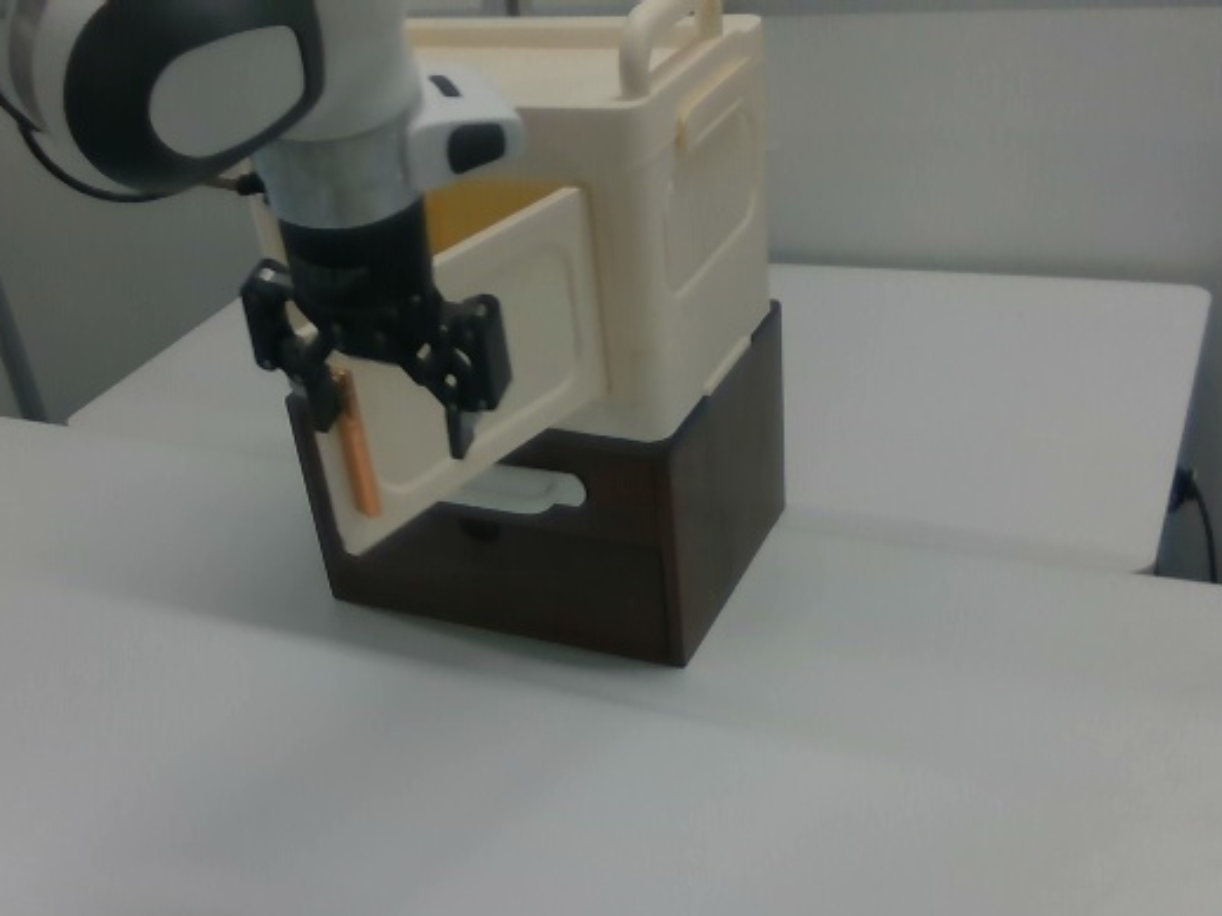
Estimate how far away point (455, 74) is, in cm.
71.1
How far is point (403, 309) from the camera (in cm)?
74.4
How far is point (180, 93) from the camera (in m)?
0.56
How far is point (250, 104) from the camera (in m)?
0.58
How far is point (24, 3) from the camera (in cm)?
57.1
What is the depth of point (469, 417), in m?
0.79
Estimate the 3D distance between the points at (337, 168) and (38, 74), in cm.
14.0
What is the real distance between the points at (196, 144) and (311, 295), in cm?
15.1
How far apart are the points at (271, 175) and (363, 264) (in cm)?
6.3
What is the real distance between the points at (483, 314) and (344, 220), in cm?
9.8
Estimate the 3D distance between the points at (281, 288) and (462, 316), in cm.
10.6
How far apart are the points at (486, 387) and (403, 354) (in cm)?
4.7
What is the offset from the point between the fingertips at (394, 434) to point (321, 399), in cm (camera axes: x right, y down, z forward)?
-4.2, -2.0, -0.8
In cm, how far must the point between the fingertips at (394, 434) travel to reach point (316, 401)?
4.9
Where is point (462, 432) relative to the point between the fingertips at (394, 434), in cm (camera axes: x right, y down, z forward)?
4.1, 0.2, -3.2
